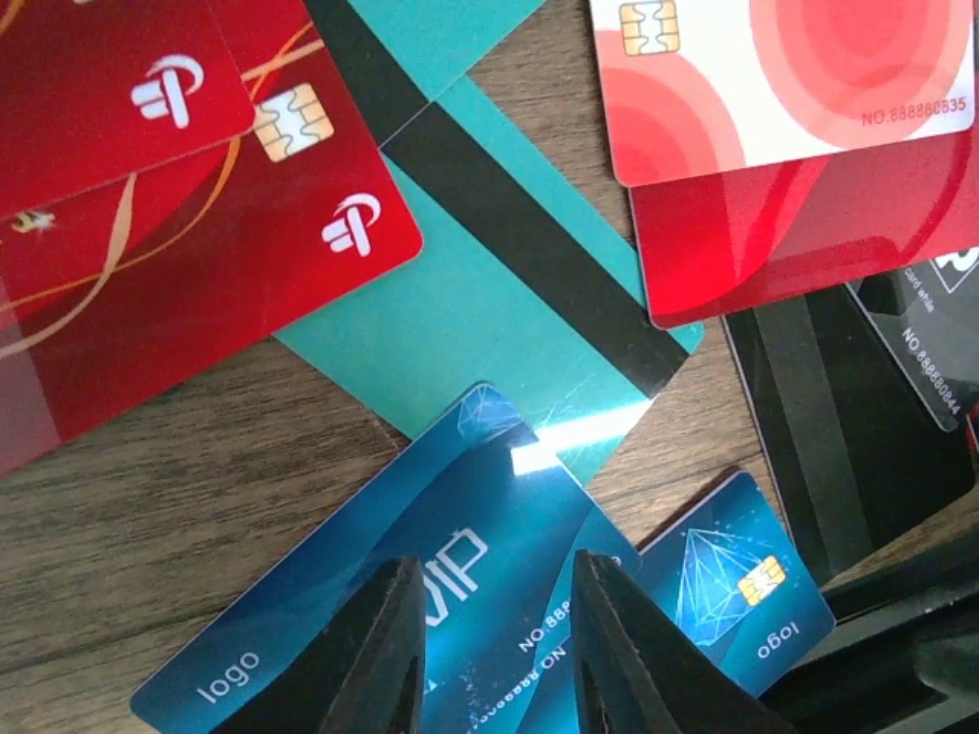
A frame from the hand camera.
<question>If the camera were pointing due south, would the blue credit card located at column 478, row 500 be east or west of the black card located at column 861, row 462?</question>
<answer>East.</answer>
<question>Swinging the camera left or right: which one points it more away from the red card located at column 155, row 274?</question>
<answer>Right.</answer>
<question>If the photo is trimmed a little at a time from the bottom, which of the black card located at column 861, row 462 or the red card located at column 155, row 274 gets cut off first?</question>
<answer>The black card.</answer>
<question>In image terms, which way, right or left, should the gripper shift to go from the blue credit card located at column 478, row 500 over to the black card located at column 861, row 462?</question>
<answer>Right.</answer>
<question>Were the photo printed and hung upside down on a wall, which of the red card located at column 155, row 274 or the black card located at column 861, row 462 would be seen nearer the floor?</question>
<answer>The red card.</answer>
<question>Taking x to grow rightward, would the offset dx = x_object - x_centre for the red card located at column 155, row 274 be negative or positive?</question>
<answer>Negative.</answer>
